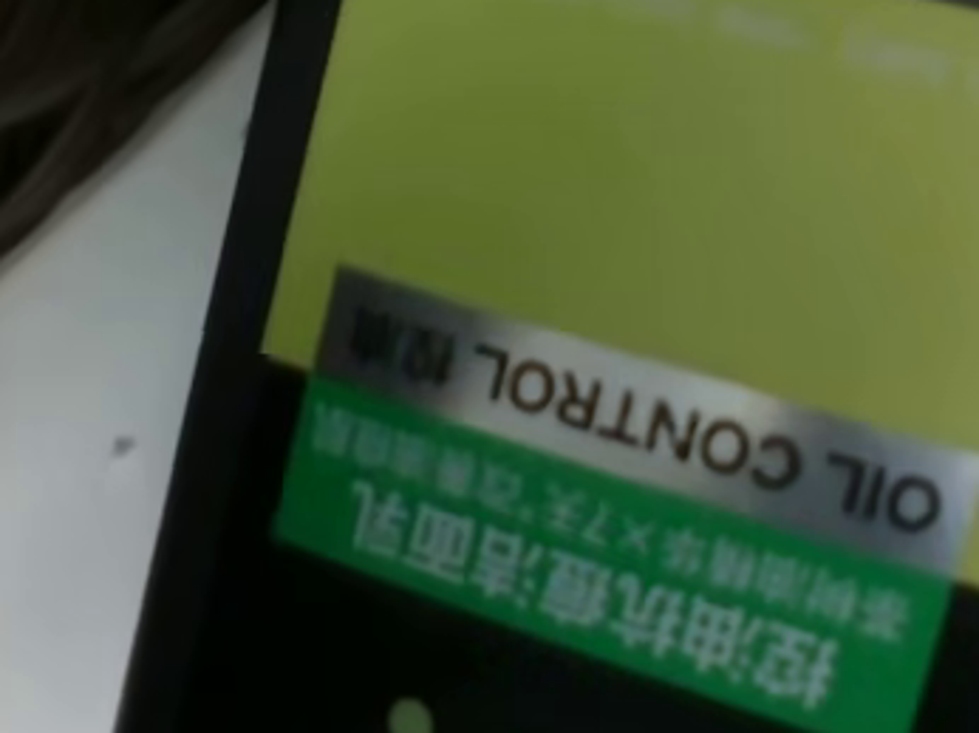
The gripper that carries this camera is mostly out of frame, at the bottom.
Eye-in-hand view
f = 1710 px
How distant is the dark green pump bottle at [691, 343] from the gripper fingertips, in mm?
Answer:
approx. 35mm
